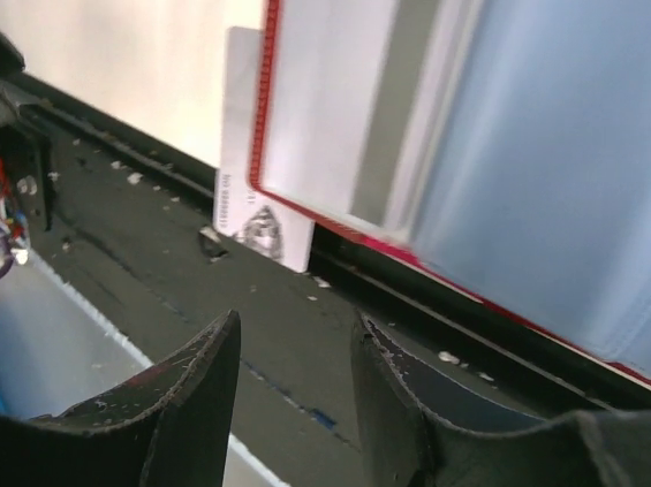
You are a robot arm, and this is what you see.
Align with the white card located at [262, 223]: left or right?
left
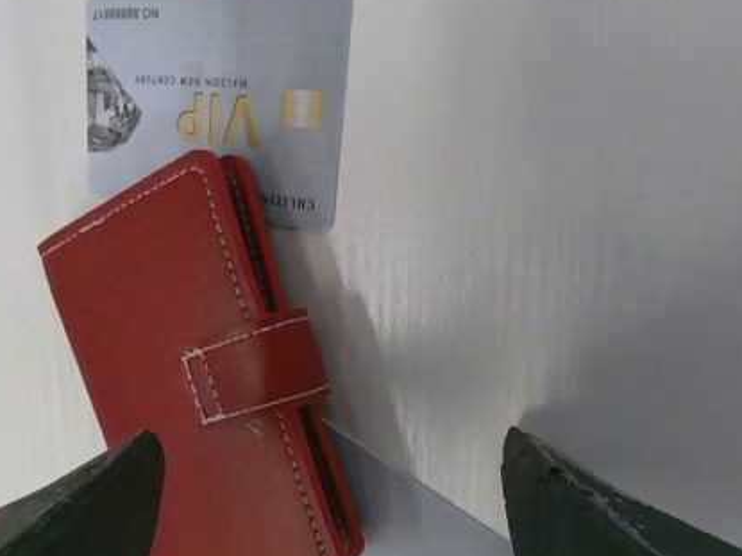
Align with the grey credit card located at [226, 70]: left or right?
left
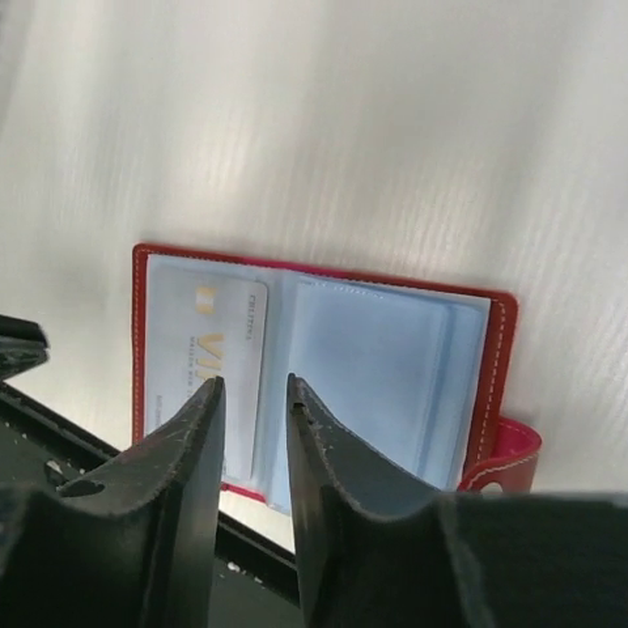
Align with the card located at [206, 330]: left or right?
left
